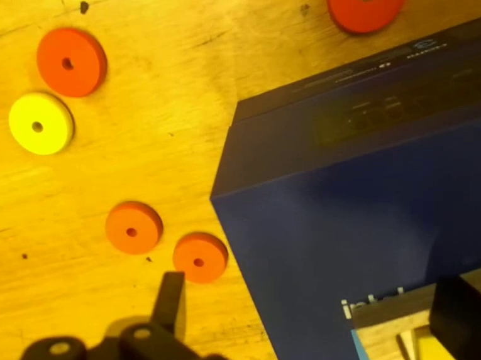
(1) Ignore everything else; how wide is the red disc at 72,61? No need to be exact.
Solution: Best guess: 4 centimeters.
